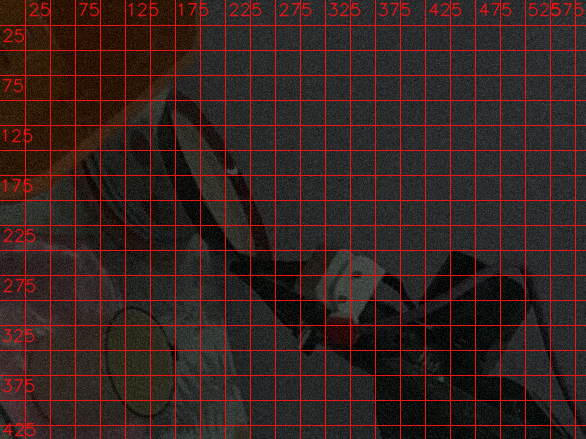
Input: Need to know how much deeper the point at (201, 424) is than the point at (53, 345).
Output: 205mm
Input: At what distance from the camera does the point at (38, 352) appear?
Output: 496mm
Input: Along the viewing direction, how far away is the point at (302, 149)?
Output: 844mm
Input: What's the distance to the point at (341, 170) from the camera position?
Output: 823mm
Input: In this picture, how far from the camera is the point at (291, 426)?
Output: 823mm
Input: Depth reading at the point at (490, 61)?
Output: 769mm
